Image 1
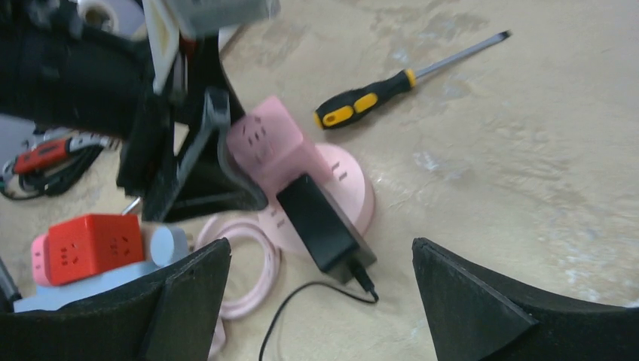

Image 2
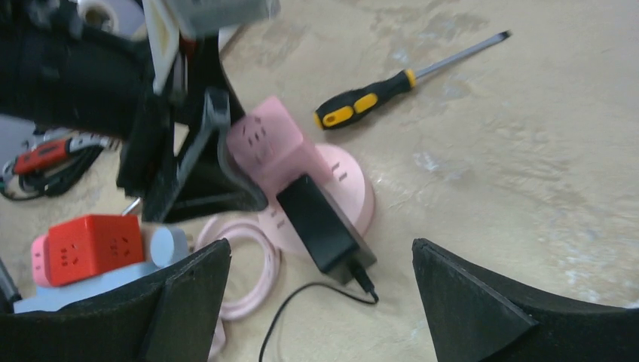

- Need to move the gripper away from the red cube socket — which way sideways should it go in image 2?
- Right.
